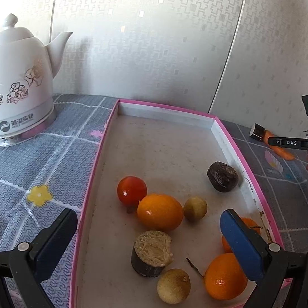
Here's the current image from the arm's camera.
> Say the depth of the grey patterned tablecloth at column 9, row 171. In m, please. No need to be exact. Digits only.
0.15
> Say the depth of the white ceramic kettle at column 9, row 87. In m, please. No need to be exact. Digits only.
0.15
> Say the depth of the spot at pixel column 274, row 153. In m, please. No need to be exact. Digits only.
0.33
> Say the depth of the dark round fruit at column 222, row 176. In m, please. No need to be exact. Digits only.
0.19
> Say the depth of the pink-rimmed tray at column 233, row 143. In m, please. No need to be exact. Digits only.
0.25
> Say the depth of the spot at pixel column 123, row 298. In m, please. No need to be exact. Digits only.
0.09
